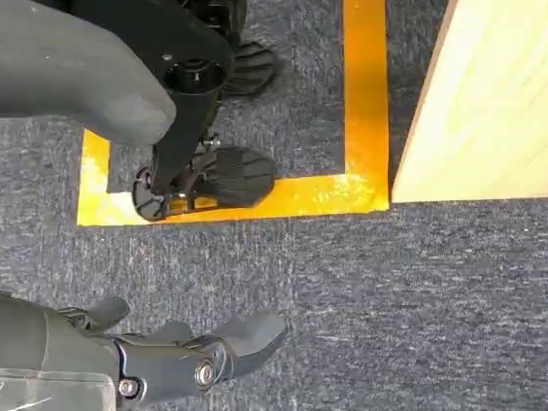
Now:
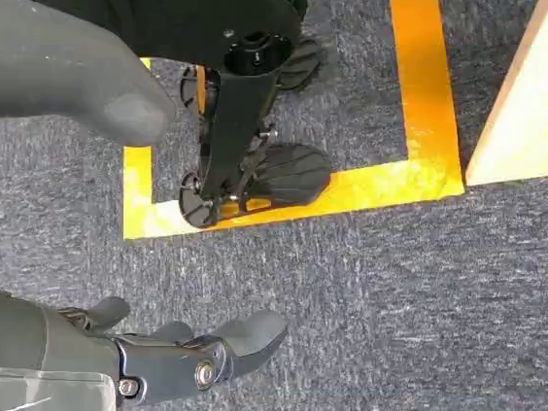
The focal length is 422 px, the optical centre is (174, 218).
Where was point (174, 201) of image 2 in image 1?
[127, 193]
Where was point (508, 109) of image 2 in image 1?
[416, 143]
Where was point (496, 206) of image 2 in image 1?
[414, 223]
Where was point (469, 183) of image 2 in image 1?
[394, 200]
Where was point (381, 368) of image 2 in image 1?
[302, 363]
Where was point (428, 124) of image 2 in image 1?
[365, 143]
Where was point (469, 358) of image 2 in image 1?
[377, 357]
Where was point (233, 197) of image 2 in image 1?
[182, 195]
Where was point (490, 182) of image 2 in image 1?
[411, 201]
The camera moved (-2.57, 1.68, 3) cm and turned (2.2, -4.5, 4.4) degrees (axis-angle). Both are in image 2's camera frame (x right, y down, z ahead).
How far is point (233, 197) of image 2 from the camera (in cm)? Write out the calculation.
Match in image 1: (182, 195)
Lens distortion: small
Corrected for the turn = (182, 195) rotated by (-2.2, 4.5, -4.4) degrees = (214, 209)
Disparity in x = 214 - 233 = -19 px
Pixels from centre = 214 - 174 = 40 px
Depth = (focal length * move right - pixels from centre * move ahead) / disparity = (422 * (-2.57) - 40 * 3) / (-19) = (-1084.54 - 120) / (-19) = -1204.54 / (-19) = 63.4 cm
